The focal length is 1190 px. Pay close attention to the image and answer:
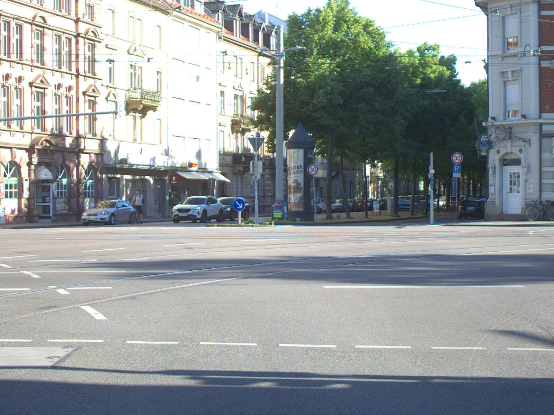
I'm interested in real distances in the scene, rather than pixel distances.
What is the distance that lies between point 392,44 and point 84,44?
19.0 m

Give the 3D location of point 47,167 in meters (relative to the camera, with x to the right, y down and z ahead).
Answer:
(-13.24, -2.27, 68.36)

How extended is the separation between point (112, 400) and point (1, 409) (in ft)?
2.62

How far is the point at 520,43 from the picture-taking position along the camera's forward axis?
6413 centimetres

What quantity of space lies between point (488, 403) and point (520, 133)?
51.4 metres

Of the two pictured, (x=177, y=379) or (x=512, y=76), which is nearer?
(x=177, y=379)

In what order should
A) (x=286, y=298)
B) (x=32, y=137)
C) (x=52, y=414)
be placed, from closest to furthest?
1. (x=52, y=414)
2. (x=286, y=298)
3. (x=32, y=137)

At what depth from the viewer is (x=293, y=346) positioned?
36.0 ft

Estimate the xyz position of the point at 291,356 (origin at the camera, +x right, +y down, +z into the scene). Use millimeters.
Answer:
(121, 1289, 10323)

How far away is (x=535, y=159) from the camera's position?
2279 inches

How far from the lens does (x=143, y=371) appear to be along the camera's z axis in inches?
369

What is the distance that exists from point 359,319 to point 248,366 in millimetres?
3685

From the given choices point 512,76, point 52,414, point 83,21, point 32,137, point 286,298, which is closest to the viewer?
point 52,414

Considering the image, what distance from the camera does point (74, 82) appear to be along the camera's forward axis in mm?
71669

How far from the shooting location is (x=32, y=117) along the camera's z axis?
58.1 m

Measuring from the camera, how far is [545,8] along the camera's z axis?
5736 centimetres

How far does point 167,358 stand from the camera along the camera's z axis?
9.98 m

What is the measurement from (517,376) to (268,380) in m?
2.03

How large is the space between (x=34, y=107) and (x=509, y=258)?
48.0m

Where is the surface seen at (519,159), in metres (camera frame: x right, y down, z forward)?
(12.11, -2.35, 59.11)

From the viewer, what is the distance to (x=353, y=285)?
17.4 metres

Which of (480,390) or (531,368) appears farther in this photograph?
(531,368)

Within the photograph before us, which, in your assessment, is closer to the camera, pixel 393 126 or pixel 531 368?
pixel 531 368
